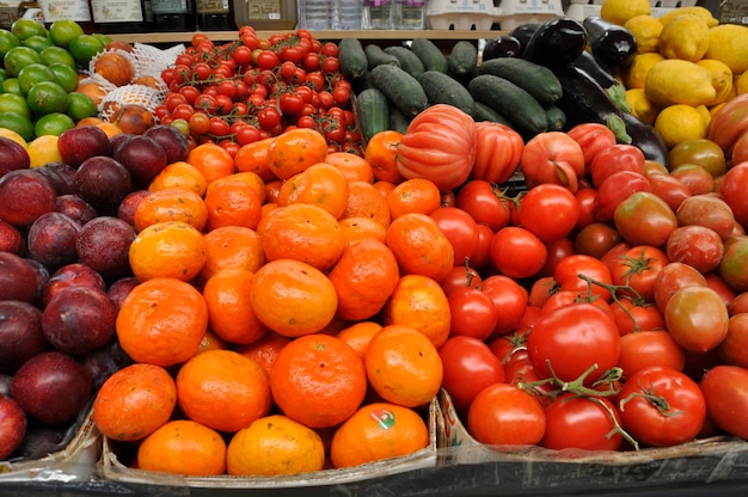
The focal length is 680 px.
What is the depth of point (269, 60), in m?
1.311
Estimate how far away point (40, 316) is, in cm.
56.6
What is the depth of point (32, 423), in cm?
54.9
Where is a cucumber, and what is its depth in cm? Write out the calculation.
Pixel: (526, 77)
Edges: (484, 61), (562, 92)
Size in pixels = sqrt((562 - 484)**2 + (92 - 61)**2) = 84 px
Actual size ~ 12.7 cm
Depth = focal length * actual size / size in pixels = 680 * 12.7 / 84 = 102.8 cm
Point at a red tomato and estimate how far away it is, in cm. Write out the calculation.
Pixel: (574, 343)
Edges: (527, 349), (619, 337)
Size in pixels = sqrt((619 - 527)**2 + (349 - 337)**2) = 93 px
Actual size ~ 7.6 cm
Depth = focal length * actual size / size in pixels = 680 * 7.6 / 93 = 55.6 cm
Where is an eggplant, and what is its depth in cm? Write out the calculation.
Pixel: (588, 102)
Edges: (553, 69), (630, 141)
Size in pixels = sqrt((630 - 553)**2 + (141 - 69)**2) = 105 px
Actual size ~ 15.6 cm
Depth = focal length * actual size / size in pixels = 680 * 15.6 / 105 = 101.0 cm
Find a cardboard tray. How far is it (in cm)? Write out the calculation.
Pixel: (294, 480)
Edges: (103, 478), (435, 459)
Size in pixels = sqrt((435 - 103)**2 + (478 - 459)**2) = 333 px
Actual size ~ 25.2 cm
Depth = focal length * actual size / size in pixels = 680 * 25.2 / 333 = 51.5 cm
